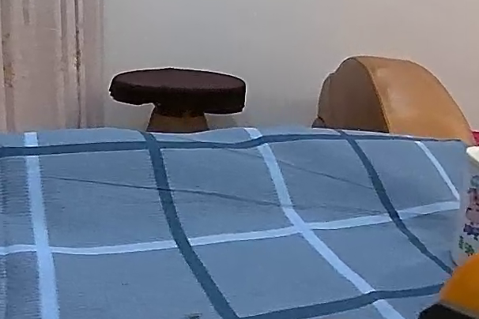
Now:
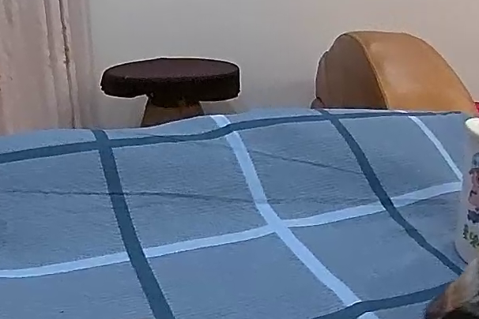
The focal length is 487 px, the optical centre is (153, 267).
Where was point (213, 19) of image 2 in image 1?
[222, 34]
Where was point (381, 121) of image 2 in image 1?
[390, 144]
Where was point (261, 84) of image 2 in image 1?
[265, 101]
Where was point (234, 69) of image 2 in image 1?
[241, 84]
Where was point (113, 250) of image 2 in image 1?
[162, 237]
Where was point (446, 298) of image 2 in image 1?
moved
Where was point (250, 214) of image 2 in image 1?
[278, 216]
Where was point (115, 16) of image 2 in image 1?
[127, 24]
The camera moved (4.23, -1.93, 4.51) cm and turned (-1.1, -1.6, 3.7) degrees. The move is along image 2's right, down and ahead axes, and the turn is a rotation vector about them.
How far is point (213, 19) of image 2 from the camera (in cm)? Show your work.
Match in image 1: (222, 34)
Lens distortion: too large to triangulate
Depth by eye ≈ 226.7 cm
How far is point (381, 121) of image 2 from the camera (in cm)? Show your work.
Match in image 1: (390, 144)
Lens distortion: too large to triangulate
Depth by eye ≈ 40.8 cm
